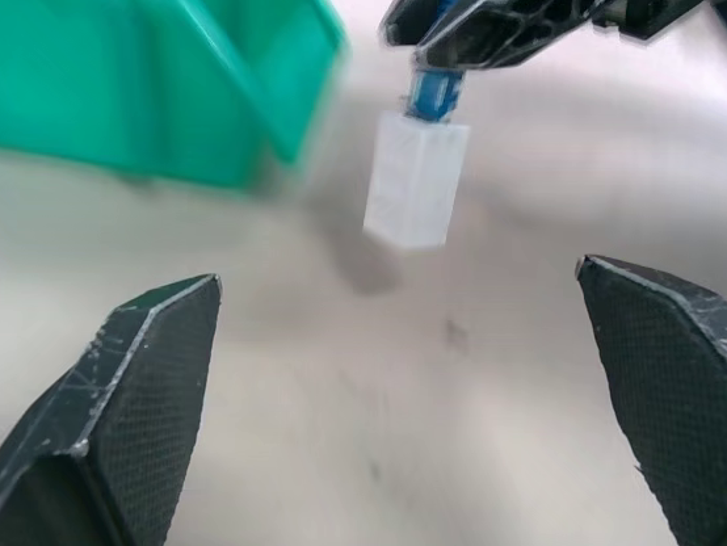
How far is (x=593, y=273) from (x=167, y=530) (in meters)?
0.082

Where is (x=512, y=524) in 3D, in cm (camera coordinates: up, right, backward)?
(-5.7, 3.3, -11.8)

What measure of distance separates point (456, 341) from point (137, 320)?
10.7 cm

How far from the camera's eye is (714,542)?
0.065 meters

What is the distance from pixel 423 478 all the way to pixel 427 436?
0.012 m

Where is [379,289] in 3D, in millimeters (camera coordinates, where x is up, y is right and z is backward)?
(-5, 5, -172)

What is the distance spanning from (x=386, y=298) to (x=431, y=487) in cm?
6.3

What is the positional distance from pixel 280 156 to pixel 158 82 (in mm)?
45

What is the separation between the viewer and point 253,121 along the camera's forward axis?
0.546ft

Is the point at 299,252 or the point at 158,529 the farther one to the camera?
the point at 299,252

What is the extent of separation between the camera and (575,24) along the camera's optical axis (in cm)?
12.6

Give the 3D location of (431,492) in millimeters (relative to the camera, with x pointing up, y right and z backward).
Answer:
(-52, 16, -123)

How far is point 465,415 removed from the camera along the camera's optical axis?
0.140 metres

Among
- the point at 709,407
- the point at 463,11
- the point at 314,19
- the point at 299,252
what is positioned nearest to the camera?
the point at 709,407

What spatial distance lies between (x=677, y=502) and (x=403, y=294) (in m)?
0.107

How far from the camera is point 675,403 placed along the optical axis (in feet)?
0.236

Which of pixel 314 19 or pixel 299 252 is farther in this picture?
pixel 314 19

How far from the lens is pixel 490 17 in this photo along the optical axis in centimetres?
11.1

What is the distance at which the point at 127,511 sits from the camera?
6.2cm

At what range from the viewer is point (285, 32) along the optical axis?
24.4cm

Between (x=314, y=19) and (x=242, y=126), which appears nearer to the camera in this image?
(x=242, y=126)

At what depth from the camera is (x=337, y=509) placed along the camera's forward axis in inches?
4.61

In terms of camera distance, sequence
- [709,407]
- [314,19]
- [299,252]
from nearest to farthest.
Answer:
[709,407] → [299,252] → [314,19]
